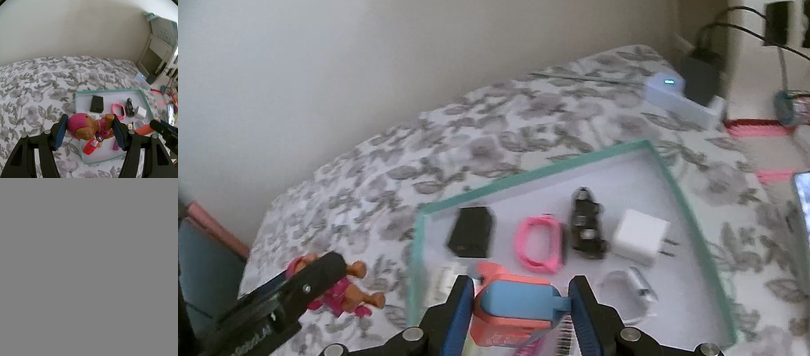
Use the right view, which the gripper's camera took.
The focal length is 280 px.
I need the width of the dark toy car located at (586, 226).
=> 1.2 inches
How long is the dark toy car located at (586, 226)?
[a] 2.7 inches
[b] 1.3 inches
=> [a] 2.7 inches
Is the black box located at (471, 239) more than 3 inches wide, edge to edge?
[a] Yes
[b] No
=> [b] No
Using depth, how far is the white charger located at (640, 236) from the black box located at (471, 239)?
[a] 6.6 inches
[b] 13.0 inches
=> [a] 6.6 inches
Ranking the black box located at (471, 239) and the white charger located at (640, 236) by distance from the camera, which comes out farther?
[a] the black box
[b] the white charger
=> [a] the black box
